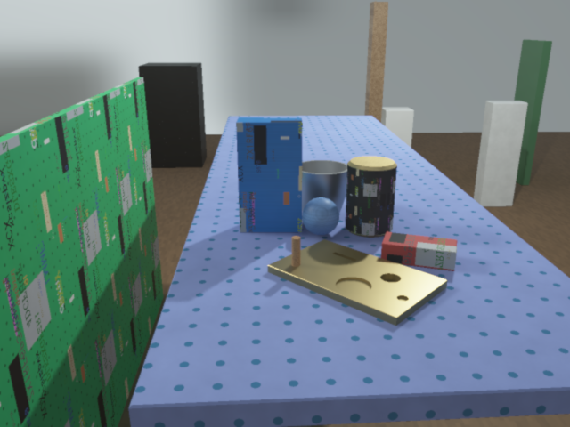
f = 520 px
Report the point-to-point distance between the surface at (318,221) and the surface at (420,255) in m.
~0.159 meters.
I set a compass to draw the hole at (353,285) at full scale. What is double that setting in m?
~0.043 meters.
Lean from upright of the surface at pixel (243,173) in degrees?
~0 degrees.
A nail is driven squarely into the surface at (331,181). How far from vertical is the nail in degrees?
~86 degrees.
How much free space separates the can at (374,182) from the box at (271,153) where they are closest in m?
~0.068 meters.
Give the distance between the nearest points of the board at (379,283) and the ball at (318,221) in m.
~0.022 meters.
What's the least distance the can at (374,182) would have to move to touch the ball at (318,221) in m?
~0.013 meters.
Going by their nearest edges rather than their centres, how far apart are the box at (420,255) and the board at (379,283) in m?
~0.007 meters.
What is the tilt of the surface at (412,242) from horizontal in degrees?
~1 degree.
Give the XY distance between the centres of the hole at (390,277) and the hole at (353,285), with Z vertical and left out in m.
~0.051 meters.
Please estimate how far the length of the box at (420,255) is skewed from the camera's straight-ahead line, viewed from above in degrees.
~72 degrees.
